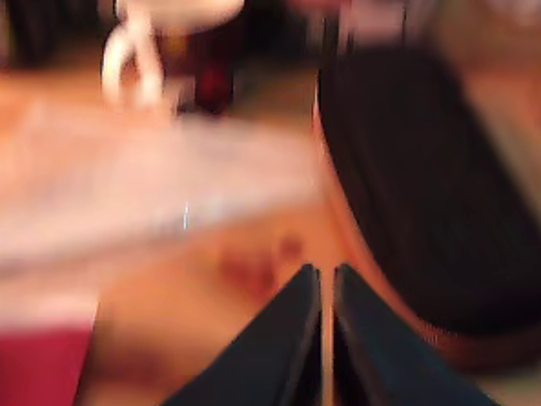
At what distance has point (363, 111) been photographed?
46.5cm

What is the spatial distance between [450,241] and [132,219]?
183 mm

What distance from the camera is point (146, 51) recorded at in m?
0.502

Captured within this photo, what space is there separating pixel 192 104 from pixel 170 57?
0.041 metres

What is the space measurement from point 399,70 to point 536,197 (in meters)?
0.109

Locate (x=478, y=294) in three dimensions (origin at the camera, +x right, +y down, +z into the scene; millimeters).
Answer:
(91, 40, 362)

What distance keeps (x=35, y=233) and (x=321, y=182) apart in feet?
0.532

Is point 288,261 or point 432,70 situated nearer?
point 288,261

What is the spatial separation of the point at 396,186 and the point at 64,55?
0.308 meters

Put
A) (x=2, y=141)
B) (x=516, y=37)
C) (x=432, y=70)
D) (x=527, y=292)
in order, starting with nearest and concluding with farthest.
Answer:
(x=527, y=292) < (x=432, y=70) < (x=2, y=141) < (x=516, y=37)

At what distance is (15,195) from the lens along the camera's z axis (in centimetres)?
49.4

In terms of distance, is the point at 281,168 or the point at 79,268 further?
the point at 281,168

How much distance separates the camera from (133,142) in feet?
1.717

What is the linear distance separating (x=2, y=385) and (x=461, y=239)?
0.724ft

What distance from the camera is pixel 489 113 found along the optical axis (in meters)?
0.528

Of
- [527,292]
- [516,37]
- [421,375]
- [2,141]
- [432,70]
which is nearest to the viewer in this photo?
[421,375]

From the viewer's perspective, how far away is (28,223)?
1.560 feet

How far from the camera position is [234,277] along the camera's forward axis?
1.432 feet

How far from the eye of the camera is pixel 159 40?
49.6cm

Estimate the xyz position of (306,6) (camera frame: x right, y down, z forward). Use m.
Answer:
(0.024, -0.133, 0.548)

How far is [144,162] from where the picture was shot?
508 millimetres

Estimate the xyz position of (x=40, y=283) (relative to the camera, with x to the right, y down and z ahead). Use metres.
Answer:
(-0.118, 0.041, 0.440)
